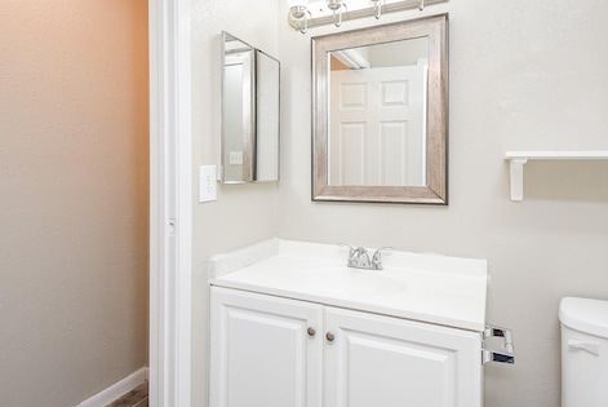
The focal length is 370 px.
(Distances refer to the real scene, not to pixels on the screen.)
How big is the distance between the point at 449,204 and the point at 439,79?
0.48 m

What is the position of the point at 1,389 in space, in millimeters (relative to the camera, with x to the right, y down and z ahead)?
(-1208, 738, 1555)

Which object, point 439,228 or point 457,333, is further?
point 439,228

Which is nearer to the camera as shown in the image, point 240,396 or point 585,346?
point 585,346

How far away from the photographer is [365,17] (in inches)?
59.7

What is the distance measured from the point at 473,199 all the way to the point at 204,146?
101cm

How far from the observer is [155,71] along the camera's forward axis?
1200 mm

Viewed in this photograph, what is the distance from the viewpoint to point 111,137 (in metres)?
1.91

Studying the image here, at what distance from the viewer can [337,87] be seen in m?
1.58

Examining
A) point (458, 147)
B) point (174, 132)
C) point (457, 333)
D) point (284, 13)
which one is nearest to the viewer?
point (457, 333)

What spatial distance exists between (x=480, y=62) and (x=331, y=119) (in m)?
0.62

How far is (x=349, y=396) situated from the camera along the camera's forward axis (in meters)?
1.16

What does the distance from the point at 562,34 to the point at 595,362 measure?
3.43 feet

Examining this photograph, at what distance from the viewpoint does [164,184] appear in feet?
3.95

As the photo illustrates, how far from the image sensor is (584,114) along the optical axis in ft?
4.00

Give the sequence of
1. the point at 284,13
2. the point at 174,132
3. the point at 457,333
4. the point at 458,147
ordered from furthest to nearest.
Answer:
the point at 284,13 > the point at 458,147 > the point at 174,132 > the point at 457,333

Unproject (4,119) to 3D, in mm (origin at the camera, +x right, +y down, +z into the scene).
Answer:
(-1194, -339, 1485)

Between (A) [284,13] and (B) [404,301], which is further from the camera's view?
(A) [284,13]

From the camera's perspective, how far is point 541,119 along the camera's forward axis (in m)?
1.27

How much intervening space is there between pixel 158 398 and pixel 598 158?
1.62m

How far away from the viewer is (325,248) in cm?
166

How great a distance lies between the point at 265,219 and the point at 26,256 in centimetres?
101

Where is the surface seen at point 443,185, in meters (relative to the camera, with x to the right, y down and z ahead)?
(0.54, -0.07, 1.42)
